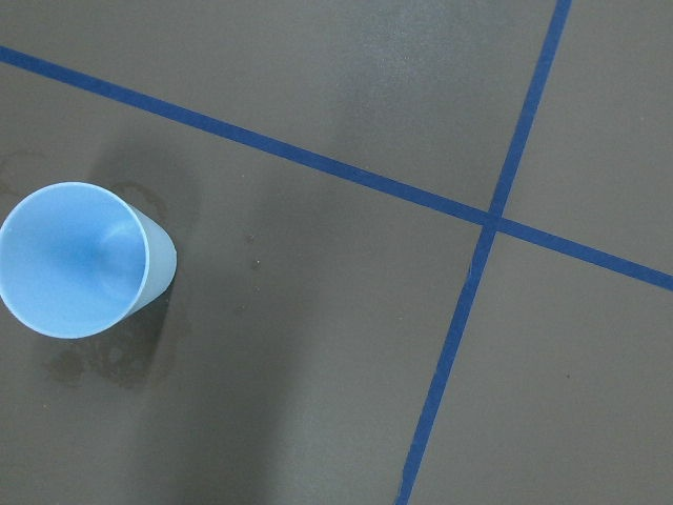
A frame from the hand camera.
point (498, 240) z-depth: 33.1 centimetres
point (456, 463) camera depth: 32.8 centimetres
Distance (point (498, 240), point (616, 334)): 10.4 centimetres
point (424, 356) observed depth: 32.8 centimetres
